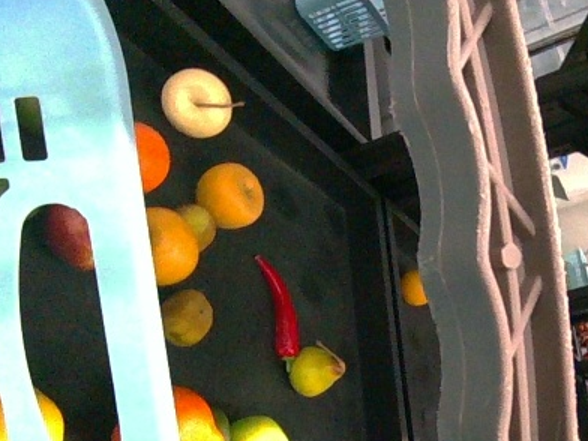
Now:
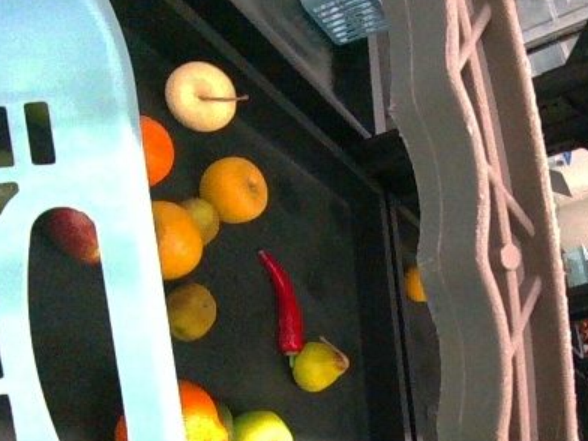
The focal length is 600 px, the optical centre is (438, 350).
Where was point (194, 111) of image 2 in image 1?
[190, 118]
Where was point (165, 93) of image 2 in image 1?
[161, 100]
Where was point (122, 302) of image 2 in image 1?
[115, 308]
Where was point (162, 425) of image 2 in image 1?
[156, 430]
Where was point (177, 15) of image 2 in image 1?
[173, 22]
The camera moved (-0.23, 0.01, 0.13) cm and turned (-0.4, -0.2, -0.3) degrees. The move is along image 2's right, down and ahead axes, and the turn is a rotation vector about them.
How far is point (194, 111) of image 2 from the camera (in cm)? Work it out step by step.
In image 1: (190, 118)
Lens distortion: small
Without the rotation = (190, 118) rotated by (0.4, 0.2, 0.3) degrees = (193, 112)
Shift in x = 193 - 194 = -1 px, too small to triangulate
Depth ≈ 70.6 cm
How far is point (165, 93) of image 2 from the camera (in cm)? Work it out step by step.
In image 1: (161, 100)
Lens distortion: small
Without the rotation = (161, 100) rotated by (0.4, 0.2, 0.3) degrees = (164, 94)
Shift in x = 164 - 165 = -1 px, too small to triangulate
Depth ≈ 70.7 cm
